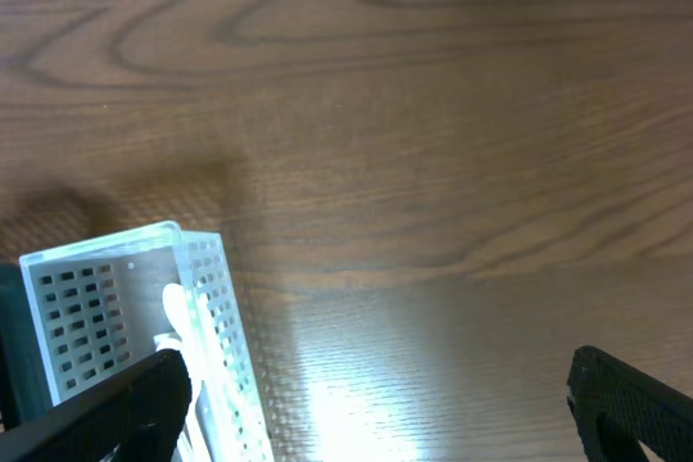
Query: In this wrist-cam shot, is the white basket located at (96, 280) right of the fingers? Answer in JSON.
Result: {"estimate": false}
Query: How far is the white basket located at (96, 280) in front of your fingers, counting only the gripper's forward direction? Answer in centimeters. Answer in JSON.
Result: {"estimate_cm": 23.2}
